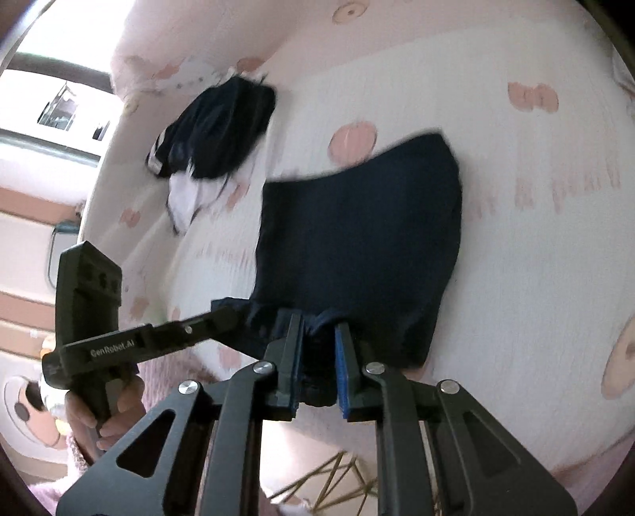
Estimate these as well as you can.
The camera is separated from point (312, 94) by 0.30 m.
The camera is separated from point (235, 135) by 0.35 m.
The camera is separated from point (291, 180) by 0.27 m.
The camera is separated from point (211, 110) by 0.35 m.
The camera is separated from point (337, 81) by 0.27 m.
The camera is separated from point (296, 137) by 0.30 m.
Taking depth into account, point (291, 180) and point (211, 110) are 0.26 m apart.
